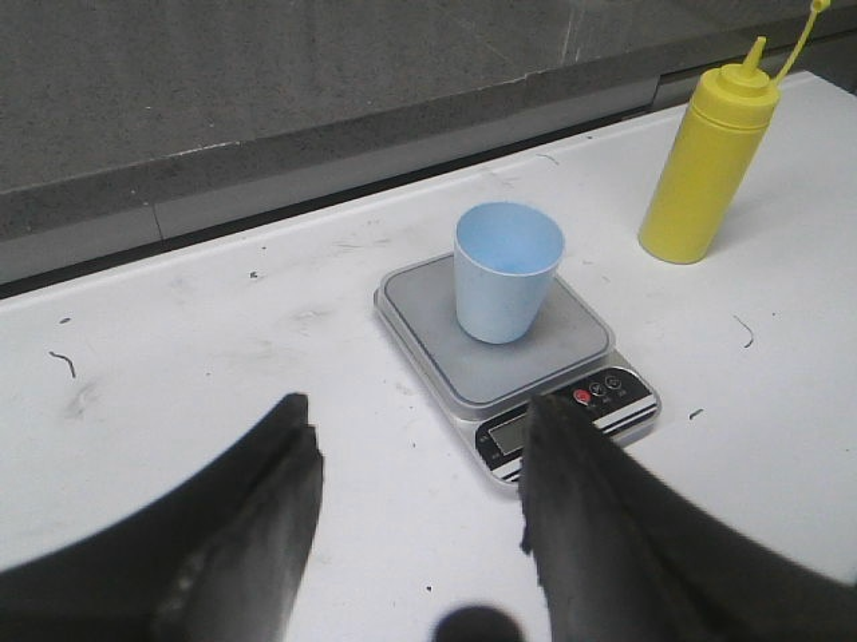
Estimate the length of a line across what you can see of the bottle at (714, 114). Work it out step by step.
Actual span ≈ 6.1 cm
Opposite edges: (690, 103), (761, 137)
Apparent span = √((761 − 690)² + (137 − 103)²) = 79 px
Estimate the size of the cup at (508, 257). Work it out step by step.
Actual span ≈ 9.8 cm
Opposite edges: (508, 202), (508, 341)
Apparent span = 341 − 202 = 139 px
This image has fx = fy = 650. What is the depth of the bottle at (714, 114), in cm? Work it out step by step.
Depth = focal length × actual span ÷ apparent span = 650 × 6.1 ÷ 79 = 50.2 cm
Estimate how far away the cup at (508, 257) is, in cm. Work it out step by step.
Depth = focal length × actual span ÷ apparent span = 650 × 9.8 ÷ 139 = 45.8 cm
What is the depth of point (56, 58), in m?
0.577
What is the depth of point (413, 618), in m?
0.376
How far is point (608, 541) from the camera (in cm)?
8.3
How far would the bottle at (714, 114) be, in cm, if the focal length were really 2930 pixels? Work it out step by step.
Depth = focal length × actual span ÷ apparent span = 2930 × 6.1 ÷ 79 = 226.2 cm
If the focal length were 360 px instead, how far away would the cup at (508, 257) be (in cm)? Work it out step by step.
Depth = focal length × actual span ÷ apparent span = 360 × 9.8 ÷ 139 = 25.4 cm
